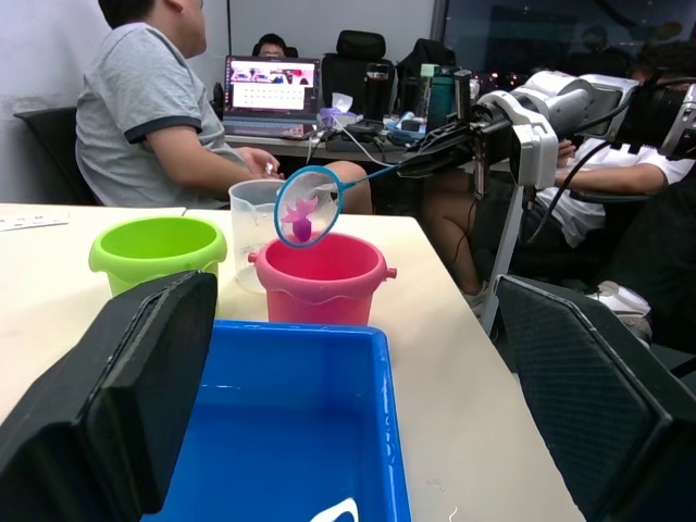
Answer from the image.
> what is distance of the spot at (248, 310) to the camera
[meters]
It's 0.465 m away.
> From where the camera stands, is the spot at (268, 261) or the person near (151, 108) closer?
Pretty sure it's the spot at (268, 261).
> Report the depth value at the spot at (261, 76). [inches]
It's 59.8 in away.
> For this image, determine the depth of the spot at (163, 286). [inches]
It's 3.1 in away.
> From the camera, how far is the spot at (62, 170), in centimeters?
Around 94.9 cm.
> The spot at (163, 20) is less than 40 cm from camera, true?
no
